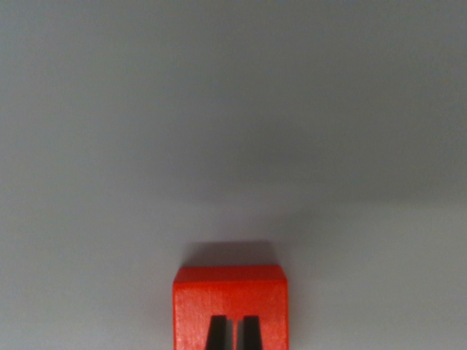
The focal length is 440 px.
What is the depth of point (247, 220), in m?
0.19
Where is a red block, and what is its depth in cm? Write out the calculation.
Location: (236, 292)
Opposite edges: (173, 307), (287, 307)
Size in pixels = 287 − 173 = 114 px
Real size ≈ 4.4 cm
Depth = focal length × real size / size in pixels = 440 × 4.4 / 114 = 17.0 cm
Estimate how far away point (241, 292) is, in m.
0.17
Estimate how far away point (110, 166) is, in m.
0.19
